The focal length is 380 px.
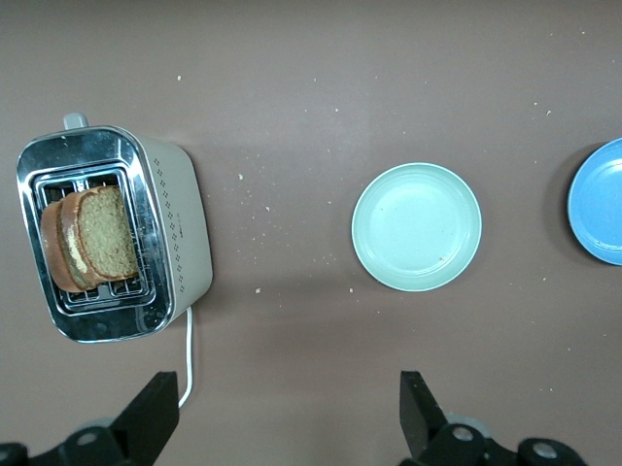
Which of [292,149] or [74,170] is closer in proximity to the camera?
[74,170]

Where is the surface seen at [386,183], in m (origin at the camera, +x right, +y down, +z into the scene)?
(0.110, -0.083, 0.575)

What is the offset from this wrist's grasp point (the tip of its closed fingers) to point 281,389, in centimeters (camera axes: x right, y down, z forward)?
(-4.5, 19.5, 46.8)

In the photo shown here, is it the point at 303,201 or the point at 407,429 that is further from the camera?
the point at 303,201

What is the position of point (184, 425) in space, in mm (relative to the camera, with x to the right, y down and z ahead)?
(-224, 326, 645)

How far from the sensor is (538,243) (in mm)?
592

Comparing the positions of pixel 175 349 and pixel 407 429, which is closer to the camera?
pixel 407 429

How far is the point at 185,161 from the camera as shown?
547mm

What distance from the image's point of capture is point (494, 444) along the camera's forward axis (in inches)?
4.11

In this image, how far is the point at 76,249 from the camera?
38.1 centimetres

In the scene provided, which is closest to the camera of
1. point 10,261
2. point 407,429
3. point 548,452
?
point 548,452

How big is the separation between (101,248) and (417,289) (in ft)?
1.437

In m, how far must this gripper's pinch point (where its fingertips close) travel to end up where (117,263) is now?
0.337

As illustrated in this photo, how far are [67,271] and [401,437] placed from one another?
0.566 metres

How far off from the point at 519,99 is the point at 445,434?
59.8 centimetres

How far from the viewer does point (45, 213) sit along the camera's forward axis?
0.388 m

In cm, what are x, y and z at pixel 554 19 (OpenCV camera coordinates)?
(35.4, -32.1, 55.1)

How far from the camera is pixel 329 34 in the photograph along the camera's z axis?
0.561 m

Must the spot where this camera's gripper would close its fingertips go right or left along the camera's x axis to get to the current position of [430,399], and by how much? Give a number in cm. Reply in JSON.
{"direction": "right", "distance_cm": 4.9}

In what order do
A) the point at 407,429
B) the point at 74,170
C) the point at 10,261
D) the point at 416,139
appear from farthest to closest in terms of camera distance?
the point at 10,261
the point at 416,139
the point at 74,170
the point at 407,429

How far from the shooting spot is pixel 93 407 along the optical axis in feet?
2.114

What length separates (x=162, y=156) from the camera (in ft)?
1.547

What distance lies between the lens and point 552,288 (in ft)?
1.972

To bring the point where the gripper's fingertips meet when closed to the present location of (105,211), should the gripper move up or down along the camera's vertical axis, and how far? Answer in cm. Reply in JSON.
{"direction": "up", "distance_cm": 9.1}

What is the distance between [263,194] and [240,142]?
8.8cm

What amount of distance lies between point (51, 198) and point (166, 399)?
0.393 meters
